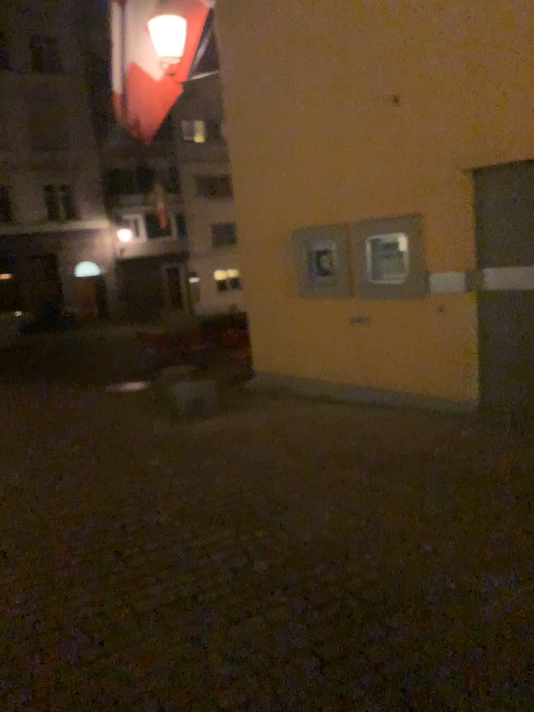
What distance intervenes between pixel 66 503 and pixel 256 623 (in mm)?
2049

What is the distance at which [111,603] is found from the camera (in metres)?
2.76

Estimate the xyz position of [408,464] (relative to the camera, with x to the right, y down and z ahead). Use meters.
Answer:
(1.02, 0.83, 4.27)

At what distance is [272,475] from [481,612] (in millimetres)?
2009

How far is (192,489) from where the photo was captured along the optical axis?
4.13 metres

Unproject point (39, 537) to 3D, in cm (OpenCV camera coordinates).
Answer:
(-136, 113, 360)

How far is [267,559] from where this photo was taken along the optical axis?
120 inches

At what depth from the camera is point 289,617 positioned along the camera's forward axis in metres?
2.54

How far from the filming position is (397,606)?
2564mm

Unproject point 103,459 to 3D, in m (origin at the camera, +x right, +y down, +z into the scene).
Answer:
(-1.35, 0.92, 5.00)

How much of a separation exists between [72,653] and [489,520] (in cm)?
219

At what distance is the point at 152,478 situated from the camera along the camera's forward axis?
4422mm

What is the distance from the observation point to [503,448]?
429 centimetres

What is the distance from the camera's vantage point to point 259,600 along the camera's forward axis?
8.80 feet

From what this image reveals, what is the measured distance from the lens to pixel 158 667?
229cm

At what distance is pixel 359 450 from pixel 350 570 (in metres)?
1.83
